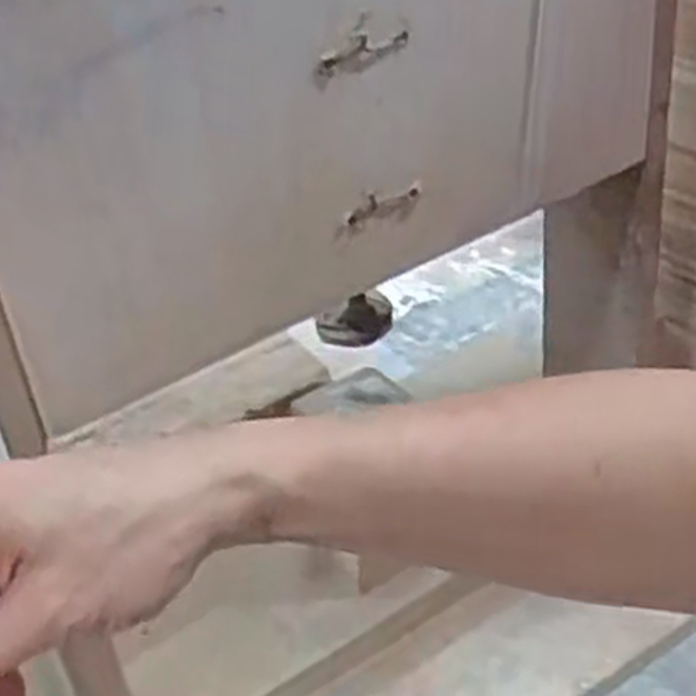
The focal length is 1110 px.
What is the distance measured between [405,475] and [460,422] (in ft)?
0.091

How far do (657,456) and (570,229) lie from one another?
296mm

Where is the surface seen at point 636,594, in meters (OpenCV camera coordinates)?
(0.108, 0.092, 0.411)

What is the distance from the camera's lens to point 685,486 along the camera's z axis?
39.1 centimetres

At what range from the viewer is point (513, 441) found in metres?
0.396

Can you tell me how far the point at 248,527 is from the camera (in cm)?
39.3

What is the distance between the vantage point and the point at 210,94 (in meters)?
0.427

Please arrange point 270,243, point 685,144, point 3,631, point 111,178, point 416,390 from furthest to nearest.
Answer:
point 416,390
point 685,144
point 270,243
point 111,178
point 3,631

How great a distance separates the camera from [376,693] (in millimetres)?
623

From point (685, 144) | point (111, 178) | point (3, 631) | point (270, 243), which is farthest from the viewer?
point (685, 144)

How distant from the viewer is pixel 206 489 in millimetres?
380

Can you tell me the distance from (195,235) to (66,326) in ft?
0.212

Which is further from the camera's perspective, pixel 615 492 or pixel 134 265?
pixel 134 265

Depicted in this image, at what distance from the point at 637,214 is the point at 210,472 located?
0.331 meters

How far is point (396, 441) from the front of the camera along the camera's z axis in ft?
1.301

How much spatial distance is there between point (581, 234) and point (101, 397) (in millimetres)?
334

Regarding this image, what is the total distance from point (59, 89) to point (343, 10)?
12.5cm

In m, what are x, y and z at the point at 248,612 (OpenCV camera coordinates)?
(-0.059, 0.158, 0.652)

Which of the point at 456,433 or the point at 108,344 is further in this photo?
the point at 108,344

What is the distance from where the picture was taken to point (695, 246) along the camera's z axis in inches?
26.83

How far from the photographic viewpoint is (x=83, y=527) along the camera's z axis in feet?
1.221

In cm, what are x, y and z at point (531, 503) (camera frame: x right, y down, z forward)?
(6.6, 5.6, 39.8)

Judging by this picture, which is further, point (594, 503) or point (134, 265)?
point (134, 265)
